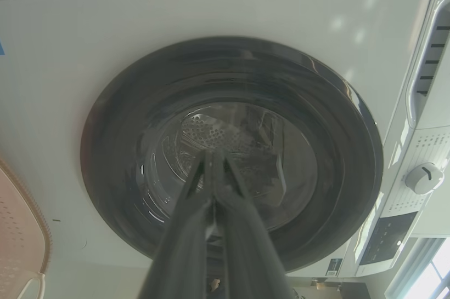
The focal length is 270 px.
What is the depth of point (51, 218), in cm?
60.0
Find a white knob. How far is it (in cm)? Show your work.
Position in the image: (423, 178)
Edges: (413, 190), (436, 166)
Size in the image = √((436 − 413)² + (190 − 166)²) = 33 px
Actual size ≈ 5.9 cm
Depth = focal length × actual size / size in the image = 270 × 5.9 / 33 = 48.3 cm
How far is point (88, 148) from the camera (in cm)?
42.6
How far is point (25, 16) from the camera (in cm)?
36.4
